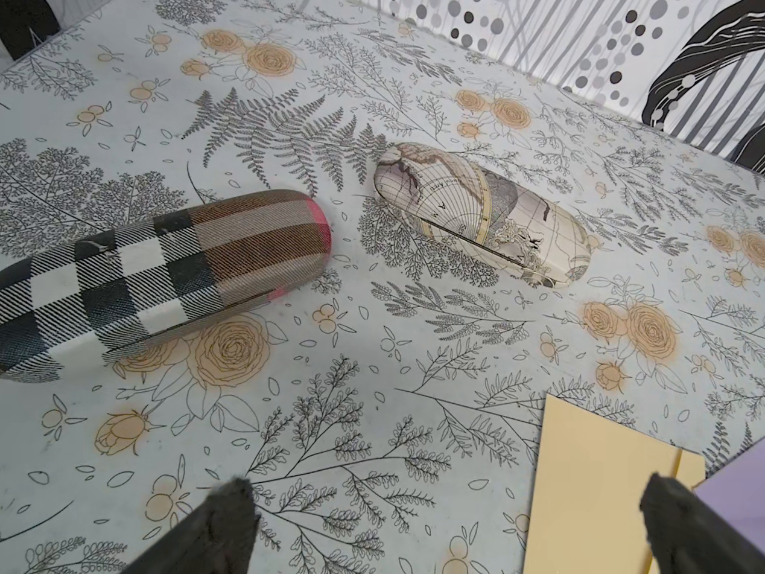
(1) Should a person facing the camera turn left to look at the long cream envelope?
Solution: yes
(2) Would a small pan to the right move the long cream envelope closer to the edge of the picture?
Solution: no
